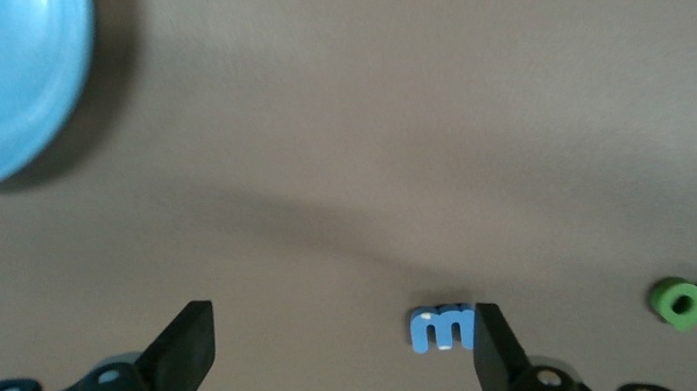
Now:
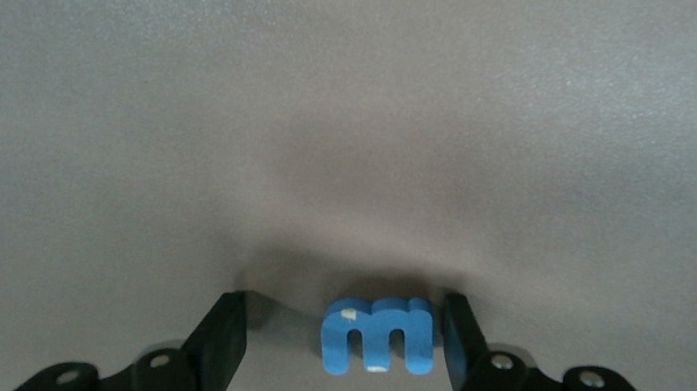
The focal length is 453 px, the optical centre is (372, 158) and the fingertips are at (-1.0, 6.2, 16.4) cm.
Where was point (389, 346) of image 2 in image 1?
[451, 333]
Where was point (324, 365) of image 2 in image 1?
[413, 348]
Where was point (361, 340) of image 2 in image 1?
[435, 330]
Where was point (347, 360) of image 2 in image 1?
[427, 343]
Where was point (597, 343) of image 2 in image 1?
[577, 324]
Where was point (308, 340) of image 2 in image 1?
[402, 332]
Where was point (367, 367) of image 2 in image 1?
[439, 347]
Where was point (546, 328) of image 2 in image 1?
[543, 316]
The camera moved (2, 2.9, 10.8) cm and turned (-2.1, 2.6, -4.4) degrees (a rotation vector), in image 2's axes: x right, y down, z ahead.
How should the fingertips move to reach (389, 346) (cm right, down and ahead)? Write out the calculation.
In image 1: (451, 333)
Lens distortion: small
Corrected for the turn = (451, 333) rotated by (2.1, -2.6, 4.4) degrees = (416, 318)
Disparity in y = 318 - 346 = -28 px
Pixels from centre = 318 - 158 = 160 px
Depth = (focal length * move down - pixels from centre * move ahead) / disparity = (453 * 2.9 - 160 * 10.8) / (-28) = (1313.7 - 1728) / (-28) = -414.3 / (-28) = 14.8 cm
Right of the camera = (x - centre x) * depth / focal length = (389 - 372) * 14.8 / 453 = 0.6 cm
Down from the camera = (y - centre y) * depth / focal length = (346 - 158) * 14.8 / 453 = 6.1 cm
Offset = (right, down, depth) - fingertips = (0.6, 6.1, 14.8) - (-1.0, 6.2, 16.4) = (1.6, -0.1, -1.6) cm
Would closing now pinch that exact spot? yes
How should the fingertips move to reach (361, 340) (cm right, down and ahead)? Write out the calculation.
In image 1: (435, 330)
Lens distortion: small
Corrected for the turn = (435, 330) rotated by (2.1, -2.6, 4.4) degrees = (401, 314)
Disparity in x = 401 - 361 = 40 px
Pixels from centre = 401 - 372 = 29 px
Depth = (focal length * move right - pixels from centre * move ahead) / disparity = (453 * 2 - 29 * 10.8) / 40 = (906 - 313.2) / 40 = 592.8 / 40 = 14.8 cm
Right of the camera = (x - centre x) * depth / focal length = (361 - 372) * 14.8 / 453 = -0.4 cm
Down from the camera = (y - centre y) * depth / focal length = (340 - 158) * 14.8 / 453 = 5.9 cm
Offset = (right, down, depth) - fingertips = (-0.4, 5.9, 14.8) - (-1.0, 6.2, 16.4) = (0.6, -0.3, -1.6) cm
Would closing now pinch that exact spot? yes
